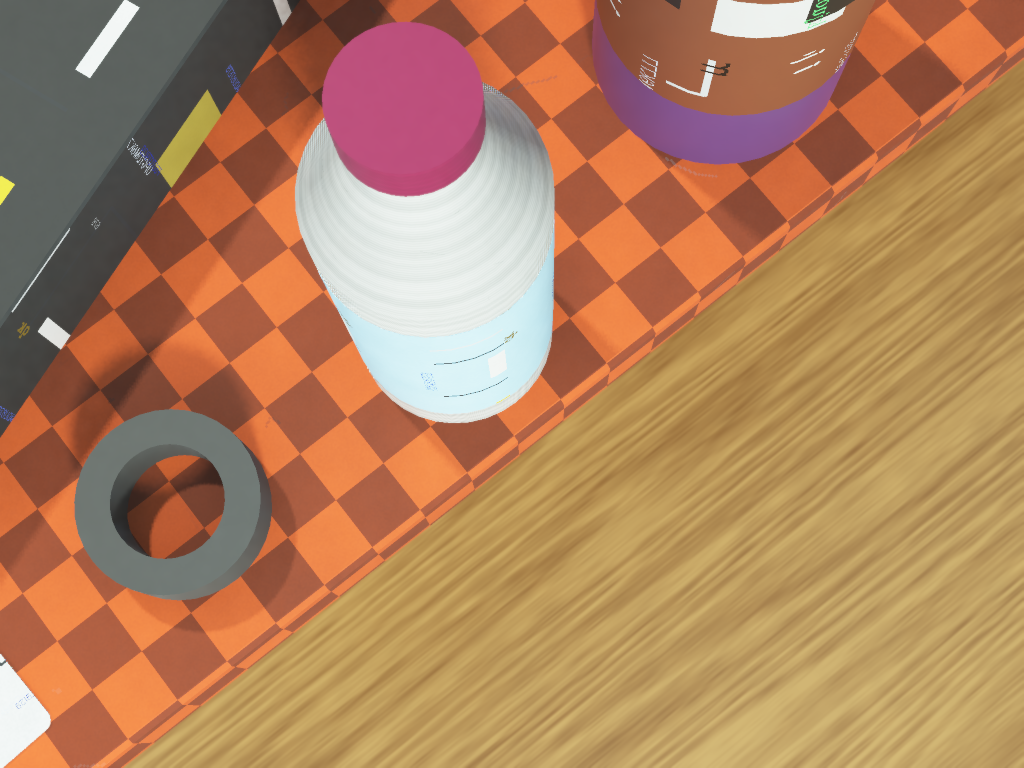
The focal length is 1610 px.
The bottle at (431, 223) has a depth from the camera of 32.1 centimetres.
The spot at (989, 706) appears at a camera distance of 115.7 centimetres.
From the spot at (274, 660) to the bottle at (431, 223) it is 89.8 centimetres.
